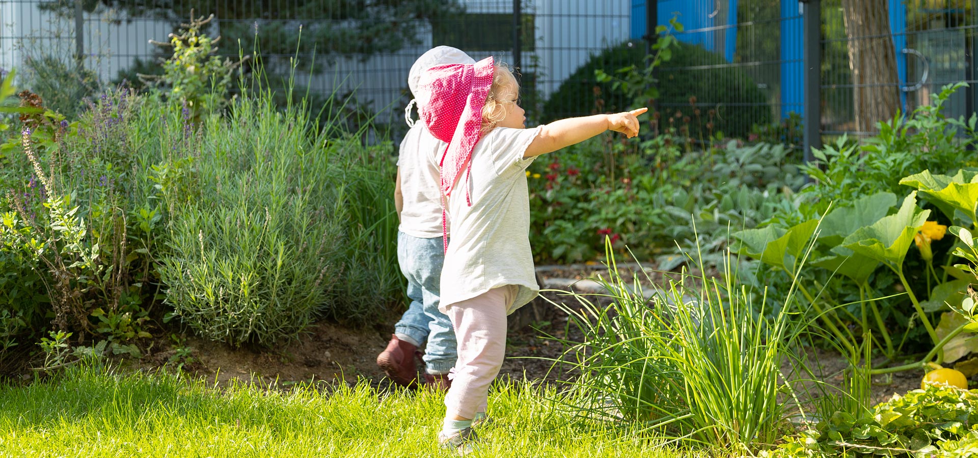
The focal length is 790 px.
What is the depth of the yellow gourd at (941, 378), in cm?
278.7
